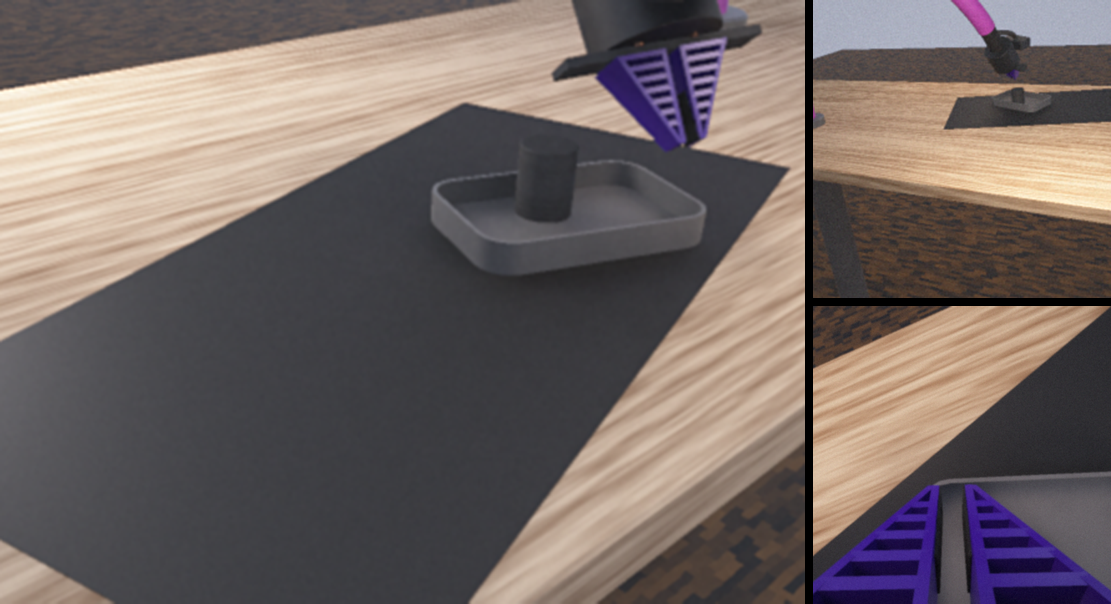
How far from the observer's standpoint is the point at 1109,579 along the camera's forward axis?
4.82 inches

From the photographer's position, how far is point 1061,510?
12.9cm

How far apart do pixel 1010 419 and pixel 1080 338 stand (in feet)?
0.247

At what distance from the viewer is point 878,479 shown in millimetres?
141

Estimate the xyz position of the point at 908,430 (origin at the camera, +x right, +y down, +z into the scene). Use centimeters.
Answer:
(-3.7, -1.7, 14.5)

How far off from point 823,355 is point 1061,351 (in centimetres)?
118.1

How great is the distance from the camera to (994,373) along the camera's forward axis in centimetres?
14.8

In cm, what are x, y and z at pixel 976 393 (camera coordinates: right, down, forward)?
(1.0, -4.2, 14.7)

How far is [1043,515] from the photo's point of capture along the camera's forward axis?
12.9 centimetres

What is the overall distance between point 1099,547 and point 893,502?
12.7cm

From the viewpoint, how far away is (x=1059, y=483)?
13.1 centimetres

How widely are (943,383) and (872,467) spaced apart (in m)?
0.078

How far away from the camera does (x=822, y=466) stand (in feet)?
0.472

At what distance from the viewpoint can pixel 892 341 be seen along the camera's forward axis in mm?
156

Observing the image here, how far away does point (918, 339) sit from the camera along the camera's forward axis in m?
0.155

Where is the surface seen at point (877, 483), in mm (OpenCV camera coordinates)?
(-57, 19, 140)
